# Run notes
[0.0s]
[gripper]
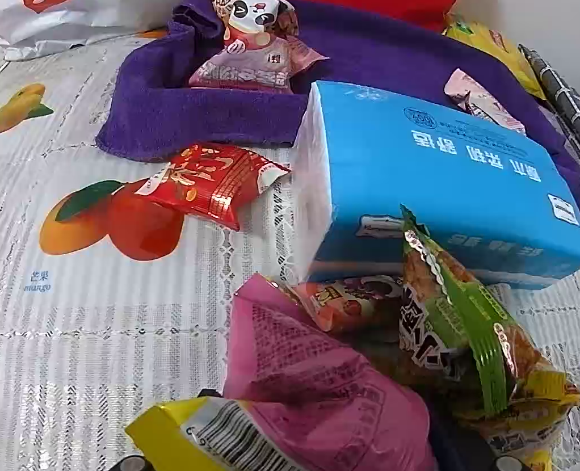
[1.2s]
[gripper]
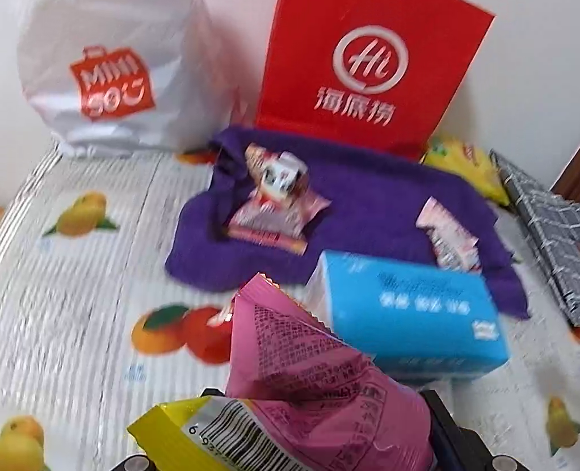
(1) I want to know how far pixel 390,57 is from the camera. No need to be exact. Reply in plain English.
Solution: 355 mm from the camera.
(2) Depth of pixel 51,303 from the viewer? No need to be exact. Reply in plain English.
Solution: 244 mm from the camera.
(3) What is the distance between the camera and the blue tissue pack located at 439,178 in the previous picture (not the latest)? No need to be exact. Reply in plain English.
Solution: Roughly 128 mm from the viewpoint.
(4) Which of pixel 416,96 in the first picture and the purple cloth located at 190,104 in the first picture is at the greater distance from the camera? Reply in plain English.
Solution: Pixel 416,96 in the first picture is deeper.
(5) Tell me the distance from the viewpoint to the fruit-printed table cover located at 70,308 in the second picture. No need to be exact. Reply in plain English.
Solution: Close to 245 mm.
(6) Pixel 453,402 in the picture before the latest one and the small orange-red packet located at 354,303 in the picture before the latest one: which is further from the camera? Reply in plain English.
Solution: The small orange-red packet located at 354,303 in the picture before the latest one is further.
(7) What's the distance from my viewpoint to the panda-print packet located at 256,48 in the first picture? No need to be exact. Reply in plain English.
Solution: Estimated at 195 mm.
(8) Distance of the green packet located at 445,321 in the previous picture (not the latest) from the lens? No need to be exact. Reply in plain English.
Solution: The depth is 94 mm.
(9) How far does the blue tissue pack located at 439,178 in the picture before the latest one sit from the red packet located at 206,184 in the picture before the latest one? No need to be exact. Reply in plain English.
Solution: 96 mm or so.
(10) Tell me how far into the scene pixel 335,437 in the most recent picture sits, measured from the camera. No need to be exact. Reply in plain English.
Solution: 65 mm.
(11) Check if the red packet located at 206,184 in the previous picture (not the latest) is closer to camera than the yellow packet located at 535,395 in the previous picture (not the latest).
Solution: no
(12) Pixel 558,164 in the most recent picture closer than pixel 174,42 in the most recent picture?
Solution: no
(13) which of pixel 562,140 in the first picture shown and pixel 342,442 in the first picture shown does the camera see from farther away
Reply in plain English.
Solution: Pixel 562,140 in the first picture shown is the farther one.
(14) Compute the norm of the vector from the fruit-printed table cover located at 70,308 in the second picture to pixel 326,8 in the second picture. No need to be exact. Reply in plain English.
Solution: They're about 378 mm apart.
